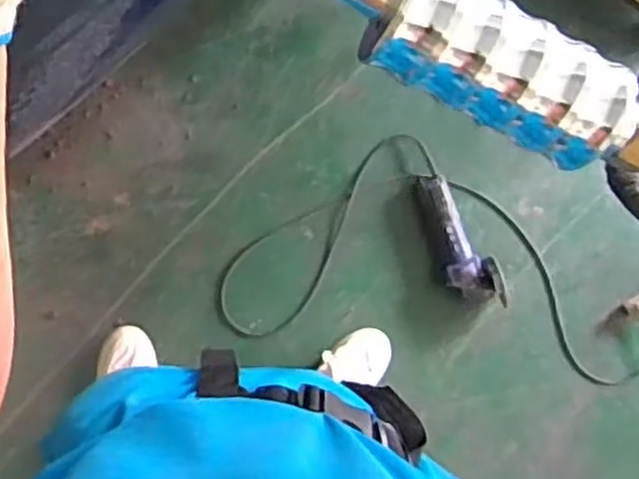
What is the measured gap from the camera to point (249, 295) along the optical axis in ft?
4.78

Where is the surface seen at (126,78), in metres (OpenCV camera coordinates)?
(-0.386, -0.321, 1.473)

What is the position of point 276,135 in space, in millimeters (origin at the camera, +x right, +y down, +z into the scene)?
(-88, -212, 1511)

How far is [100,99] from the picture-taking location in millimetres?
1459

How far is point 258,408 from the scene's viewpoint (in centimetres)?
48.2

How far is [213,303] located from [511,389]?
600 mm

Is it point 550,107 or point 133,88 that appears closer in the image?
point 550,107

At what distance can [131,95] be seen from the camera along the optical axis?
1474 mm

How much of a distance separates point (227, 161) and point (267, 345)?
36.5 centimetres

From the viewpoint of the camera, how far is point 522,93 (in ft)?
0.93

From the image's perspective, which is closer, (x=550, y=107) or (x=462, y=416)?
(x=550, y=107)

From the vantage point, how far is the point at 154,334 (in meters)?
1.43

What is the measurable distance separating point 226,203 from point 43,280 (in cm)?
37.5

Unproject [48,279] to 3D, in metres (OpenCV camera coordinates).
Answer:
(-0.516, 0.073, 1.433)

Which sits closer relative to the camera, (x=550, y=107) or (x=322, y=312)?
(x=550, y=107)

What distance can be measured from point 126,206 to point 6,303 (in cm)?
112.9

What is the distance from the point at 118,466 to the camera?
41.6cm

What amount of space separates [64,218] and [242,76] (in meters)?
0.45

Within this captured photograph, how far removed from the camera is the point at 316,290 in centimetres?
149.1

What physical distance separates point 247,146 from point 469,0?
4.124 ft

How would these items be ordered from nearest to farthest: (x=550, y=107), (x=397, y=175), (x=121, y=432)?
(x=550, y=107)
(x=121, y=432)
(x=397, y=175)

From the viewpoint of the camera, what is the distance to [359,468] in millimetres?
451

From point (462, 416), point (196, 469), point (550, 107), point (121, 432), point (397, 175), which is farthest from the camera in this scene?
point (397, 175)
